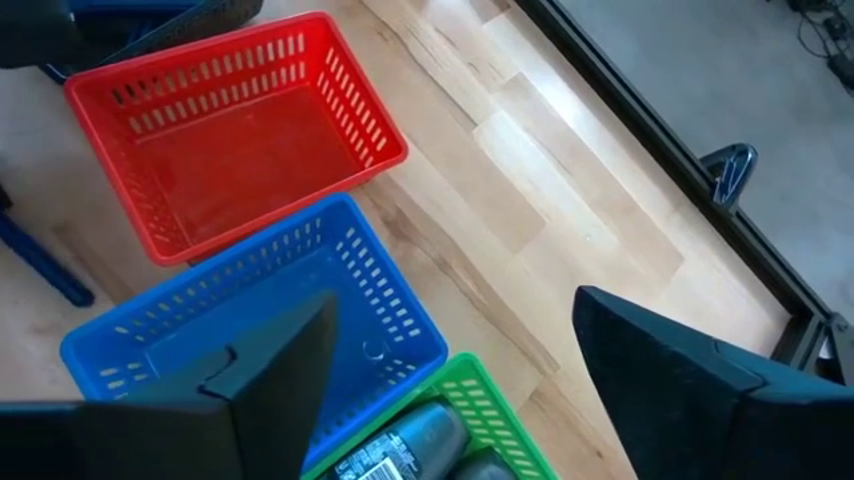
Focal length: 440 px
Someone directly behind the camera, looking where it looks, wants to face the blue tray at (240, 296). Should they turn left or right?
left
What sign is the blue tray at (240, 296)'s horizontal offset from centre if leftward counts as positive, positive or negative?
positive
